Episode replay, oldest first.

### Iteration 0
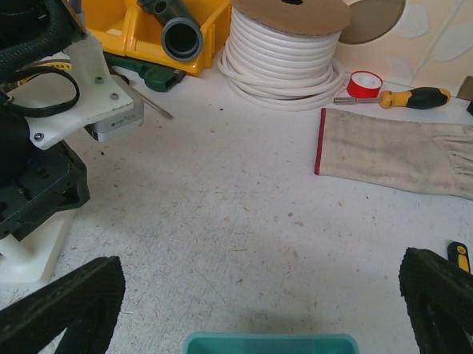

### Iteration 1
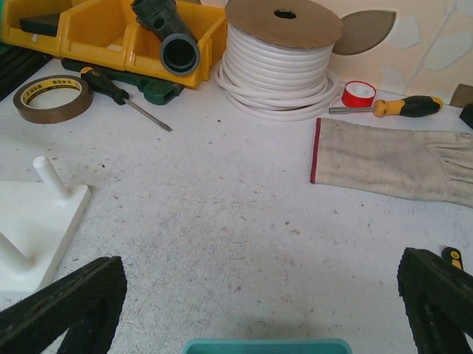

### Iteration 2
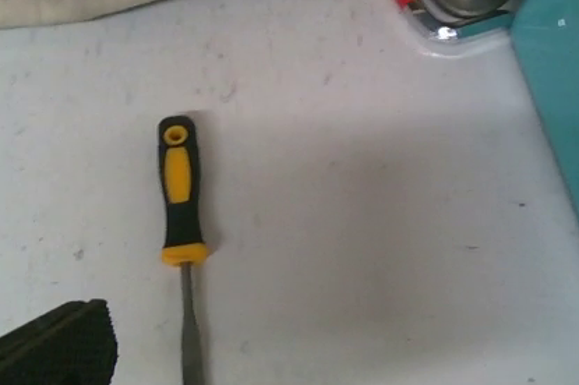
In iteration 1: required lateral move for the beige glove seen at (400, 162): right
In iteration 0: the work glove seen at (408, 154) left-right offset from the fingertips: right 18.6 centimeters
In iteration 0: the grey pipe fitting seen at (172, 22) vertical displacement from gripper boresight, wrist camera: up 5.1 centimeters
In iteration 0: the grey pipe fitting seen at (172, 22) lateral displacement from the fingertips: left 11.8 centimeters
